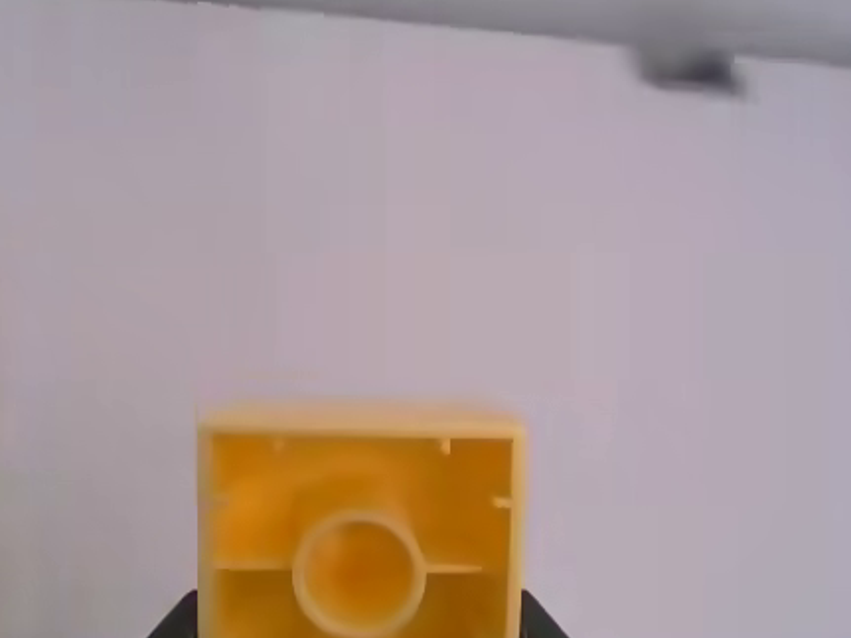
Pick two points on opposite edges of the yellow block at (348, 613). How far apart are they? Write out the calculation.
Real size ≈ 3.2 cm
Edge pixels: (200, 613), (518, 613)
Size in the image = 518 - 200 = 318 px
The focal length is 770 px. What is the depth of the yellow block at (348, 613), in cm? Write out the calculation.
Depth = focal length * real size / size in the image = 770 * 3.2 / 318 = 7.7 cm
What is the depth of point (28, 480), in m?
0.251
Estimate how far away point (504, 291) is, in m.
0.327
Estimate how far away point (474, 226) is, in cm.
33.9
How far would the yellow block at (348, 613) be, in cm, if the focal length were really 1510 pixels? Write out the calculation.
Depth = focal length * real size / size in the image = 1510 * 3.2 / 318 = 15.2 cm
